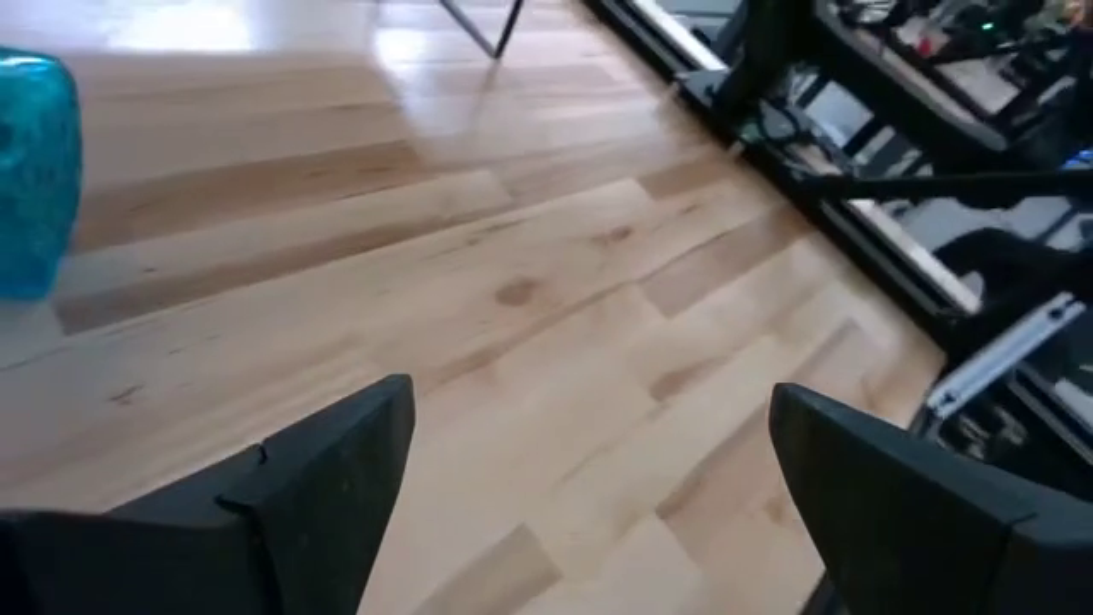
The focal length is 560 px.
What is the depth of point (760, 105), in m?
0.630
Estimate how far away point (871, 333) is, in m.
0.525
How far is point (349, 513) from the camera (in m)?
0.080
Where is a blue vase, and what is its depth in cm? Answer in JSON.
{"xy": [40, 103], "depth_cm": 20.5}
